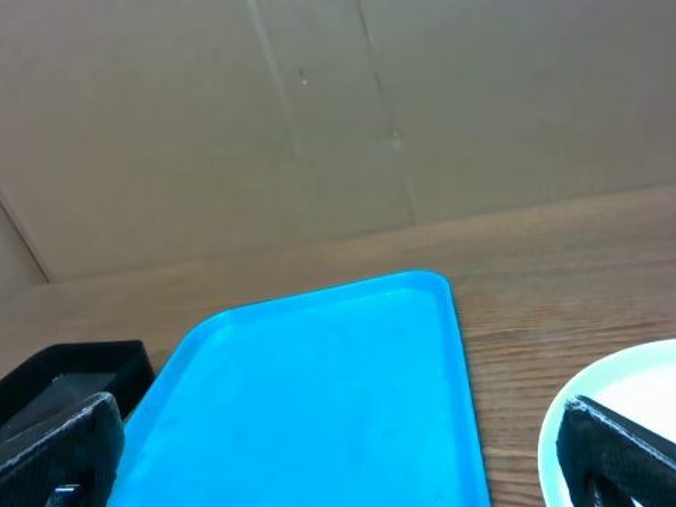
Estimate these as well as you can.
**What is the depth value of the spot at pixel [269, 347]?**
I'd estimate 47.1 centimeters.

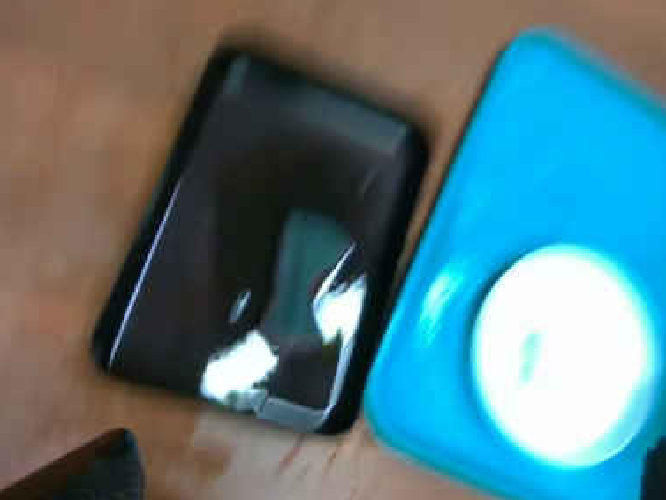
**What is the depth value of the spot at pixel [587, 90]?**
I'd estimate 55.3 centimeters.

